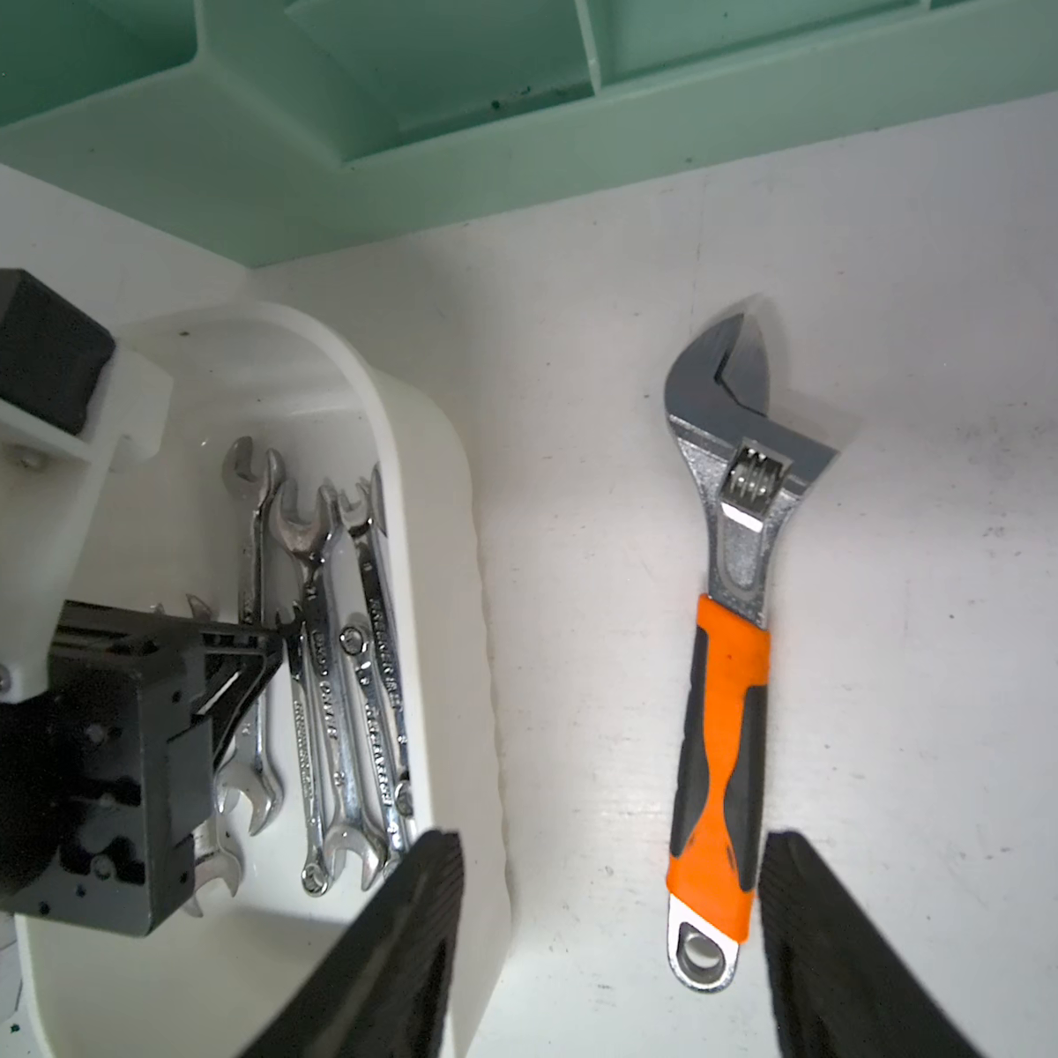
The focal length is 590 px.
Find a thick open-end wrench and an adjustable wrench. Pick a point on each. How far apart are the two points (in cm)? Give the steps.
Thick open-end wrench: at (361, 526), depth ≈ 22.4 cm
Adjustable wrench: at (756, 468), depth ≈ 17.8 cm
Difference across the image ≈ 13.8 cm
Depth difference = 22.4 - 17.8 = 4.6 cm
Total distance = √(difference across the image² + depth difference²) = √(13.8² + 4.6²) = 14.5 cm
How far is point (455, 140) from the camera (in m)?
0.17
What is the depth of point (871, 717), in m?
0.18
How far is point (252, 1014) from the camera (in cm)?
22.9
